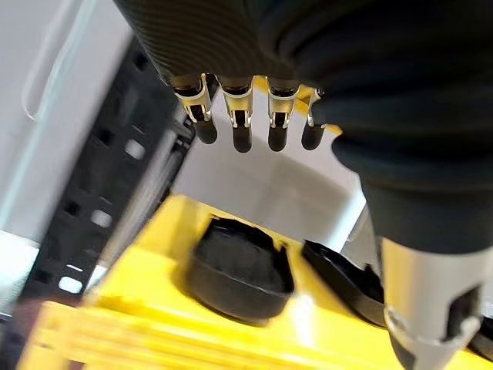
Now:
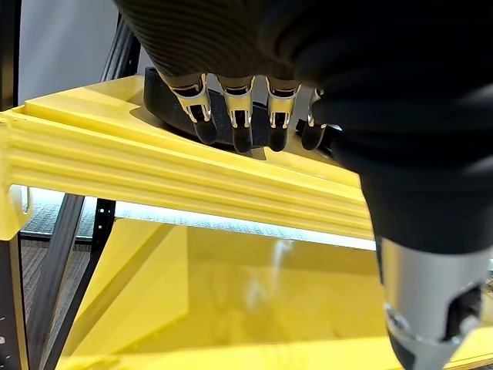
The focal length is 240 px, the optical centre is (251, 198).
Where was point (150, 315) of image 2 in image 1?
out of view
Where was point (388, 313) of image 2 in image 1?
on the gripper
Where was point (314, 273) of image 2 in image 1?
out of view
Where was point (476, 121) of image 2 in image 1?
on the gripper
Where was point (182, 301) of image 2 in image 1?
out of view
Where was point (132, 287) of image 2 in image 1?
out of view
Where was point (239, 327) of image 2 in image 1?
out of view
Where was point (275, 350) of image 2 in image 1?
out of view
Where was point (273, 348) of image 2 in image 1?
out of view
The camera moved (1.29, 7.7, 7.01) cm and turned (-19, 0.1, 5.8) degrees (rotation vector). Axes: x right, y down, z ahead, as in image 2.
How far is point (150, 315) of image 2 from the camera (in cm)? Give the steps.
Same point in image 1: out of view, so can't triangulate
Depth by eye ~ 38.5 cm
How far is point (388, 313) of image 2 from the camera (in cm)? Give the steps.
Same point in image 1: it moves with the camera, so can't triangulate
Depth by eye ~ 7.3 cm
